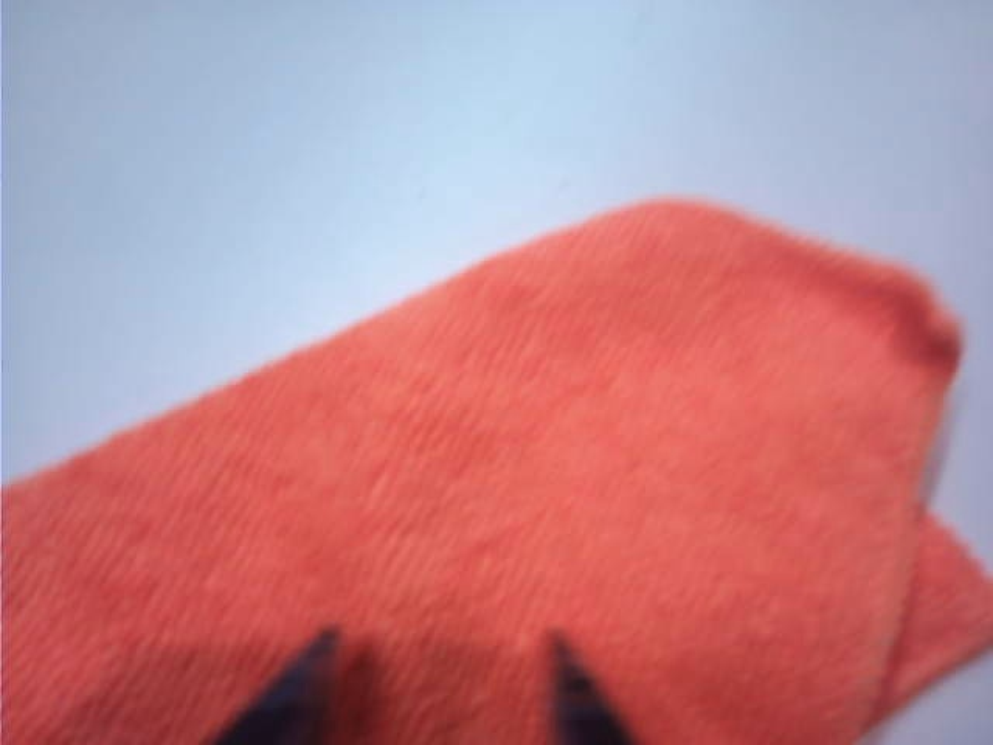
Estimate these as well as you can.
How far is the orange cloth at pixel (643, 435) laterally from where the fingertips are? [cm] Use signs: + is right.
+3.2
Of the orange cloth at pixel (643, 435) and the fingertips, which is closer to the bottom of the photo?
the fingertips
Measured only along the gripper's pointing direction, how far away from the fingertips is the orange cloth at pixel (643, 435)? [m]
0.037
